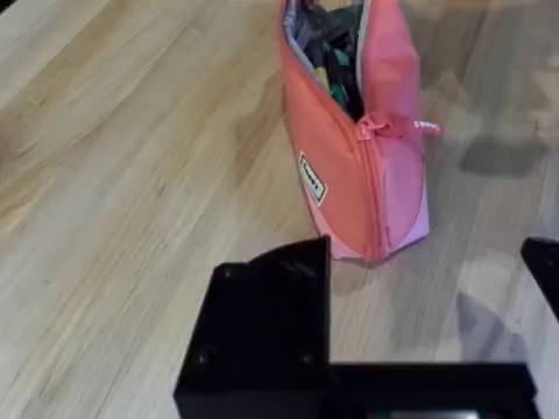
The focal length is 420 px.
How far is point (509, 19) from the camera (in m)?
0.443
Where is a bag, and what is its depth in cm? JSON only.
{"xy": [359, 163], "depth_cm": 25.0}
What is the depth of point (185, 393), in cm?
11.0
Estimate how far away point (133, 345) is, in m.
0.282
